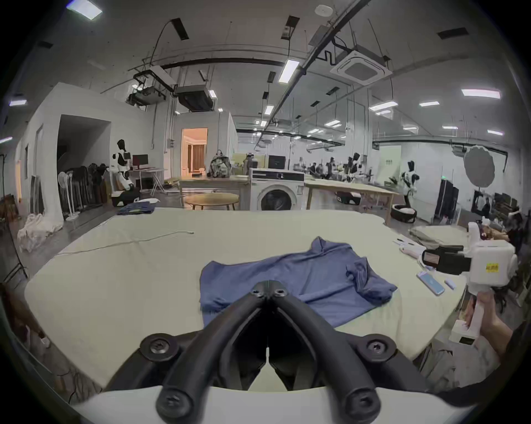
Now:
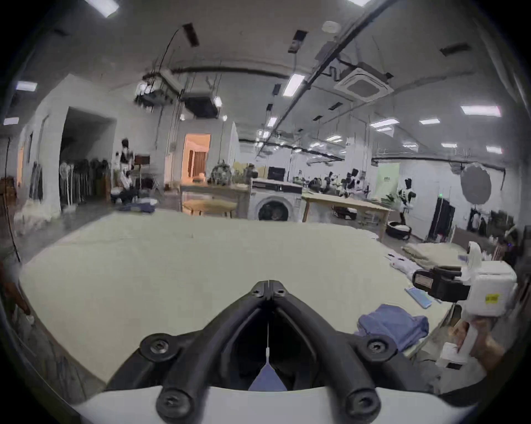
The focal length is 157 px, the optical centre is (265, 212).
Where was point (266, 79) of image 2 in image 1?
[260, 67]
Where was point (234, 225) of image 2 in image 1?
[236, 217]
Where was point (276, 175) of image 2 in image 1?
[276, 163]
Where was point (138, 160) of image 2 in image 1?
[137, 161]
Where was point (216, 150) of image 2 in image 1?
[214, 142]
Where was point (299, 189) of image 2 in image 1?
[301, 176]
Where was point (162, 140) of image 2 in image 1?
[159, 138]
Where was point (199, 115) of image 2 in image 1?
[194, 109]
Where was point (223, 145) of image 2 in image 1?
[221, 137]
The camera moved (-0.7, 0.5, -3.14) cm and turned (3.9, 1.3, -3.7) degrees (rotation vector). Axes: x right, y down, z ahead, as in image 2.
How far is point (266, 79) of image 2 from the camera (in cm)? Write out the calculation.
Match in image 1: (260, 67)
Lens distortion: too large to triangulate
Estimated depth ≈ 526.4 cm
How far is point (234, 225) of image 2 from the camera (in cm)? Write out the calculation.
Match in image 1: (236, 217)
Lens distortion: small
Corrected for the turn = (236, 217) rotated by (-3.9, -1.3, 3.7) degrees = (232, 226)
Shift in x = 232 - 234 = -2 px, too small to triangulate
Estimated depth ≈ 103.3 cm
